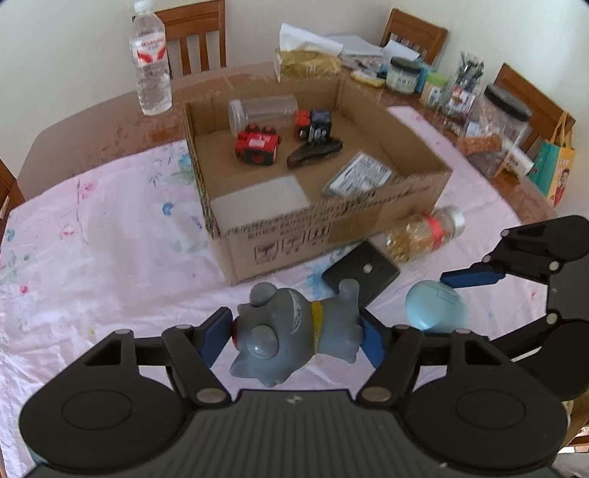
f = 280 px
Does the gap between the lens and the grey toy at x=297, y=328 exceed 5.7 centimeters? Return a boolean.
True
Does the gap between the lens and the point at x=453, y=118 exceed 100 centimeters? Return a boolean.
False
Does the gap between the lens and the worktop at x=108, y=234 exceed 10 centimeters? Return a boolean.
True
